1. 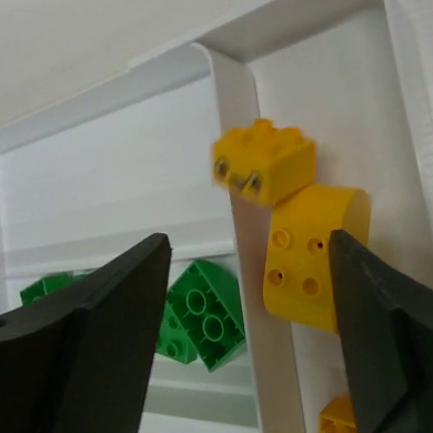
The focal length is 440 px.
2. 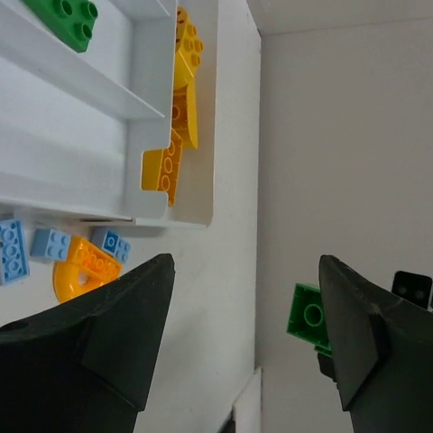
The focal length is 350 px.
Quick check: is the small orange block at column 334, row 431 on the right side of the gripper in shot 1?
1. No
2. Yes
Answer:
2
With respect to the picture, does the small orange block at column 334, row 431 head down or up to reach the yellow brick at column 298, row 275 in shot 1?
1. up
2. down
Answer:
1
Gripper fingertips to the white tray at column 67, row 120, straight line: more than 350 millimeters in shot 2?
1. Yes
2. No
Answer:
2
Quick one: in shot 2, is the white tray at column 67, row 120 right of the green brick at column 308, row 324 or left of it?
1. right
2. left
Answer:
2
